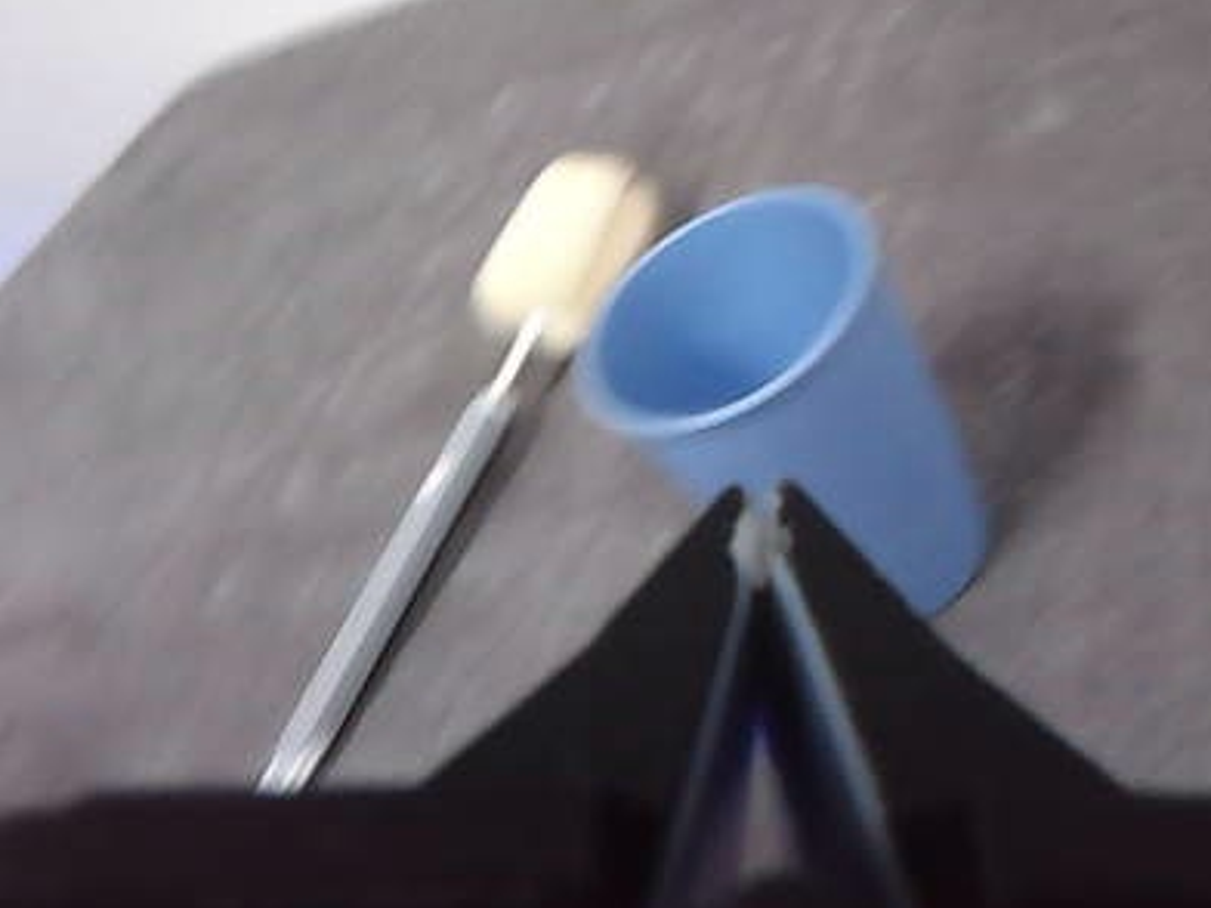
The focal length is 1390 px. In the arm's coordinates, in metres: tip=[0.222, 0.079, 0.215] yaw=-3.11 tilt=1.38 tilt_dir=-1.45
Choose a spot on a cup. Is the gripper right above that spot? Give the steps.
Cup: at (755, 356)
Going straight down, the gripper lands: below the image
Error right in the image ≈ -0.063 m
Error up in the image ≈ 0.217 m
Image right, in the arm's axes = (cos(yaw), sin(yaw)) = (cos(-3.11), sin(-3.11)) = (-1.000, -0.032)
Image up, in the arm's axes = (-sin(yaw), cos(yaw)) = (0.032, -1.000)
Move = error right × image right + error up × image up = -0.063 × (-1.000, -0.032) + 0.217 × (0.032, -1.000) = (0.070, -0.215) m
New position = tip + move = (0.222, 0.079) + (0.070, -0.215) = (0.292, -0.136) m
Distance to move = √(0.070² + (-0.215)²) = 0.226 m
Lined up (within 0.02 m)? 0.226 ≥ 0.02, so no
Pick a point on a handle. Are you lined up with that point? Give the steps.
Handle: at (329, 696)
Going straight down, the gripper lands: below the image
Error right in the image ≈ -0.244 m
Error up in the image ≈ 0.204 m
Image right, in the arm's axes = (cos(yaw), sin(yaw)) = (cos(-3.11), sin(-3.11)) = (-1.000, -0.032)
Image up, in the arm's axes = (-sin(yaw), cos(yaw)) = (0.032, -1.000)
Move = error right × image right + error up × image up = -0.244 × (-1.000, -0.032) + 0.204 × (0.032, -1.000) = (0.251, -0.196) m
New position = tip + move = (0.222, 0.079) + (0.251, -0.196) = (0.473, -0.117) m
Distance to move = √(0.251² + (-0.196)²) = 0.318 m
Lined up (within 0.02 m)? 0.318 ≥ 0.02, so no
